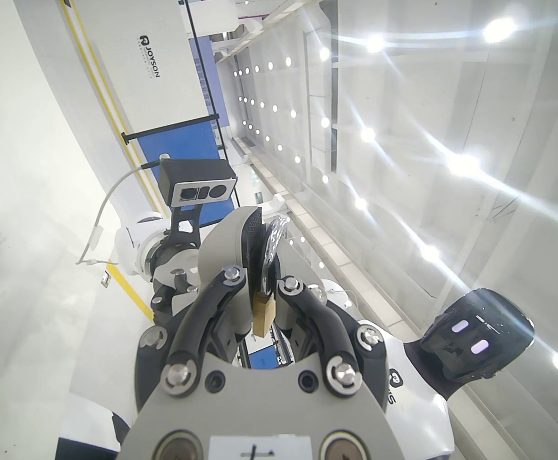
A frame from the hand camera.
| camera range to the silver shackle at (272,245) | 0.12 m |
| real distance the silver shackle at (272,245) to point (168,116) | 3.17 m |
| range to point (233,76) | 6.60 m |
| camera depth of point (137,62) | 2.20 m |
| point (168,116) camera range | 2.61 m |
| point (439,111) observed depth | 2.78 m |
